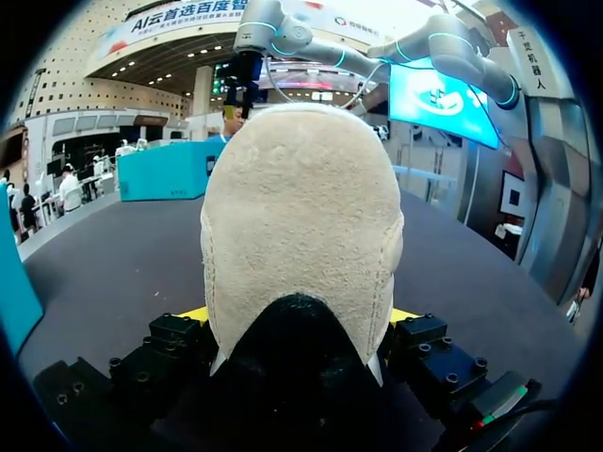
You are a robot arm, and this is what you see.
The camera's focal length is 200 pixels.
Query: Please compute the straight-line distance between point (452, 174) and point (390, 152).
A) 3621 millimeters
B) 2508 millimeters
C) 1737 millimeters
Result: B
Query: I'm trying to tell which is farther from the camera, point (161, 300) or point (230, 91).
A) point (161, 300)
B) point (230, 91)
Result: B
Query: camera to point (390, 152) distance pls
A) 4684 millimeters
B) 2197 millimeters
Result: A
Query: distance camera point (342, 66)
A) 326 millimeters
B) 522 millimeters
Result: B
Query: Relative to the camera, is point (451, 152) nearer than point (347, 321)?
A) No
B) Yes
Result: A
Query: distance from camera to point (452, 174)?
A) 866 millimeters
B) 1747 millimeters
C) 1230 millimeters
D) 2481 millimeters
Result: D
